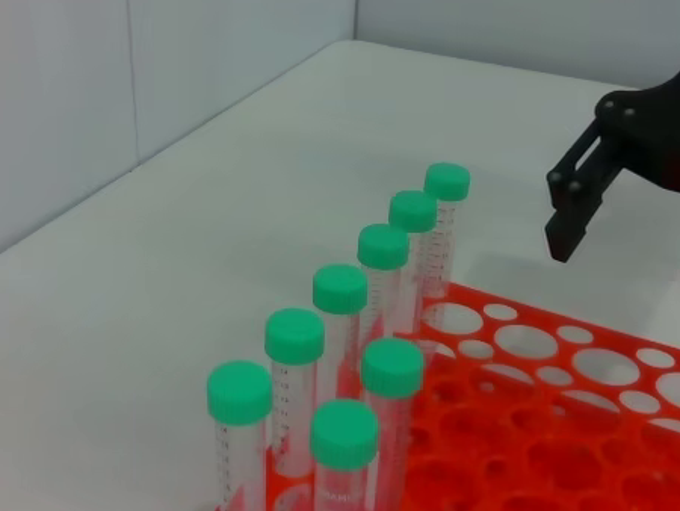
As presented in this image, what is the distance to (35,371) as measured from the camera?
0.454m

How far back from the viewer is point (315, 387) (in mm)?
323

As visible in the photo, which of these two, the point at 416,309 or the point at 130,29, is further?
the point at 130,29

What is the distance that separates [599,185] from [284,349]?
0.561 ft

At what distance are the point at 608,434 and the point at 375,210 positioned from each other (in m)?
0.283

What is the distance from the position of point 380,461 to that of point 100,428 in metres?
0.167

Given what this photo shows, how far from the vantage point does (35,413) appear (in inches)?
16.84

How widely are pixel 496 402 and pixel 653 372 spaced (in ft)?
0.246

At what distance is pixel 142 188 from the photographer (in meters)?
0.635

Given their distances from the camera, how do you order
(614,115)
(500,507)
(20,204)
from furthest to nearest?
(20,204) > (614,115) > (500,507)

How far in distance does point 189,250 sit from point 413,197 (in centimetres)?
20.8

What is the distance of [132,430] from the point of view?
424mm

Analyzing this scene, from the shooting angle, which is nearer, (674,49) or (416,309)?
(416,309)

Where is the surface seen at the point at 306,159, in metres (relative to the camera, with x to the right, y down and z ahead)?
(-0.026, -0.073, 0.696)

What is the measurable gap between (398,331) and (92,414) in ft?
0.491

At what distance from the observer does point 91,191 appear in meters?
0.624

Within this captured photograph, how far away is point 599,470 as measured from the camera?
1.194ft

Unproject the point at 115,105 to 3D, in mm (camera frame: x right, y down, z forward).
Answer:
(-154, -103, 626)

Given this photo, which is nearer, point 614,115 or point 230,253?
point 614,115

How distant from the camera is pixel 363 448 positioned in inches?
10.53

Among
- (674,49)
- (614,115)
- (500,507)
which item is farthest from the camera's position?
(674,49)

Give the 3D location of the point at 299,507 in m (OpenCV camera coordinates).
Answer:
(-0.015, 0.093, 0.337)

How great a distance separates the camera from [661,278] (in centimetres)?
57.7
